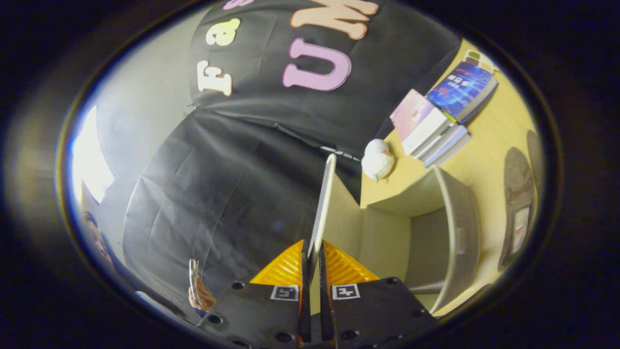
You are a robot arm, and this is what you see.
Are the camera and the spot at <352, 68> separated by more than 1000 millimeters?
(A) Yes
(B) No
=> B
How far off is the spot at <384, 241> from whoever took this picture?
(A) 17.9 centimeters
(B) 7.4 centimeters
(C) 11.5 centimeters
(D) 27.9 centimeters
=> D
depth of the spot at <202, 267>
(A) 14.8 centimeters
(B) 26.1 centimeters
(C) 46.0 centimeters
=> C
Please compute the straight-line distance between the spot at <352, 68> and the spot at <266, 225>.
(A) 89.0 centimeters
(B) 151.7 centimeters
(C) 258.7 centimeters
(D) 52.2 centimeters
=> A
